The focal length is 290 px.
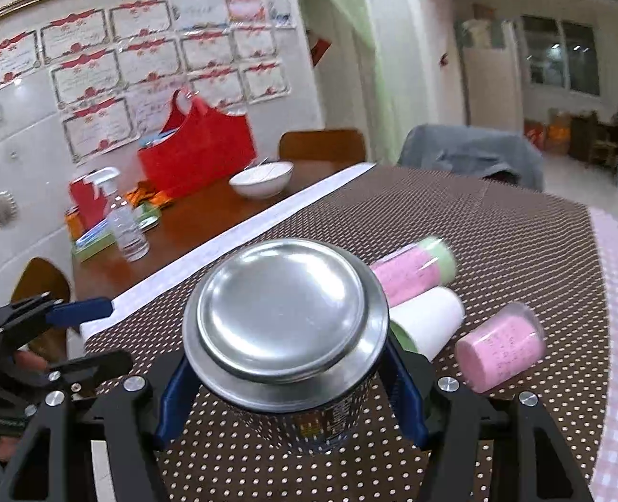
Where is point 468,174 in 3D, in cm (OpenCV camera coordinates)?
(50.9, -24.1, 82.1)

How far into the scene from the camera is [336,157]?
106.2cm

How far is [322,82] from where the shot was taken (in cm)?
221.7

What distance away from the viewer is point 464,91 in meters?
2.874

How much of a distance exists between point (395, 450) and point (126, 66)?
1.283 meters

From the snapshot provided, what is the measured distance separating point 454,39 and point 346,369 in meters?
3.822

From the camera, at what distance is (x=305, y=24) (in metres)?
1.954

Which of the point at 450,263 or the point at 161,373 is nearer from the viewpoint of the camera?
the point at 161,373

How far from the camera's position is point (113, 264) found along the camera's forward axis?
585 mm

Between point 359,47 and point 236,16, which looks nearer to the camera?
point 236,16

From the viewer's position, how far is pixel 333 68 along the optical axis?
2.121 metres

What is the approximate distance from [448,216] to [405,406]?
19.32 inches

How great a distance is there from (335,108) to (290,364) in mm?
2581

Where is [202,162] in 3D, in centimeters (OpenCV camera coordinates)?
(-36.5, -31.0, 94.7)

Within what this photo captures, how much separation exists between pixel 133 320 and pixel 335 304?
428mm

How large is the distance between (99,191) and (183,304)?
0.372 meters

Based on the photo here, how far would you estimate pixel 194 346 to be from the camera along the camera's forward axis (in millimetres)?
74

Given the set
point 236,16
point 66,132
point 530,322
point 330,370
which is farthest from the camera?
point 236,16

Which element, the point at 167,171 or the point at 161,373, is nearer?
the point at 161,373

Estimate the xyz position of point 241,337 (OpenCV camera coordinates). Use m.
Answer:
(-0.017, 0.022, 0.071)

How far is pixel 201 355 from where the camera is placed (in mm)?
72

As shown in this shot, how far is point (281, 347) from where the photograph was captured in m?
0.069

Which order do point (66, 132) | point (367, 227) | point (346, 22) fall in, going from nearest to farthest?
1. point (367, 227)
2. point (66, 132)
3. point (346, 22)
